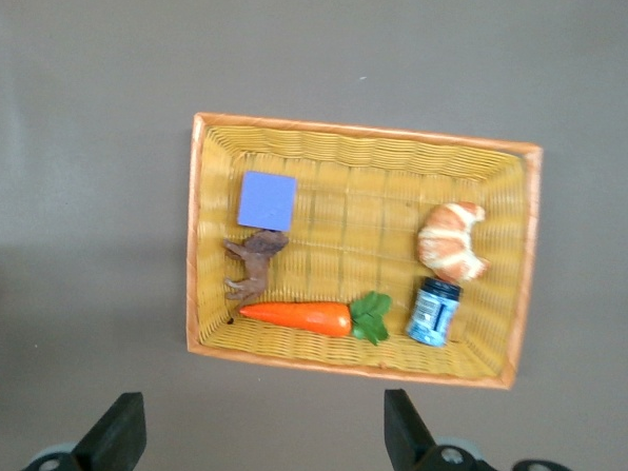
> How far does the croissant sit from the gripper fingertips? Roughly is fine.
377 millimetres.
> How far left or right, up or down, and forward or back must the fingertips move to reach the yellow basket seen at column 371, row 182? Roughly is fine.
114 millimetres to the right, 101 millimetres up, 371 millimetres forward.
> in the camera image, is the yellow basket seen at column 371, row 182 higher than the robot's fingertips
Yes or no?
Yes.
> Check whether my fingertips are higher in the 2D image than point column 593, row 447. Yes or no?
Yes.
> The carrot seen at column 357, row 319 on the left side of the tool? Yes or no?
No.
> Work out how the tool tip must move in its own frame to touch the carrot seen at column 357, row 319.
95 millimetres to the right, 70 millimetres down, 342 millimetres forward.
